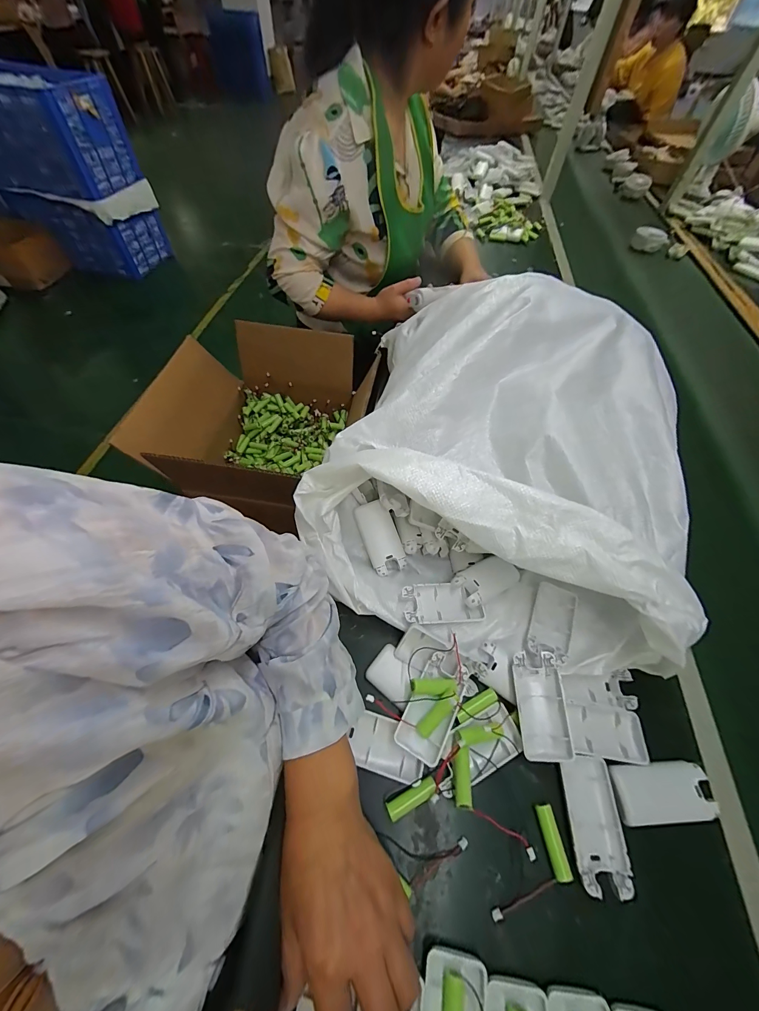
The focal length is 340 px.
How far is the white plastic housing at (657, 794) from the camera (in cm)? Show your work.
Edge pixels: (616, 797), (710, 790)
True size ≈ 9.0 cm
Size in the image = √((710 - 616)² + (797 - 790)²) = 94 px
Depth = focal length · true size / size in the image = 340 · 9.0 / 94 = 32.6 cm
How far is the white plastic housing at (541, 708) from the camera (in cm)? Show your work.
Edge pixels: (521, 654), (537, 763)
True size ≈ 11.2 cm
Size in the image = √((537 - 521)² + (763 - 654)²) = 110 px
Depth = focal length · true size / size in the image = 340 · 11.2 / 110 = 34.6 cm
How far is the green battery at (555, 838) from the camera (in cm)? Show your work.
Edge pixels: (541, 804), (566, 884)
True size ≈ 7.4 cm
Size in the image = √((566 - 541)² + (884 - 804)²) = 84 px
Depth = focal length · true size / size in the image = 340 · 7.4 / 84 = 30.0 cm
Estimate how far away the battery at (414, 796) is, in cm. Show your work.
Edge pixels: (387, 814), (435, 782)
True size ≈ 5.4 cm
Size in the image = √((435 - 387)² + (814 - 782)²) = 58 px
Depth = focal length · true size / size in the image = 340 · 5.4 / 58 = 31.7 cm
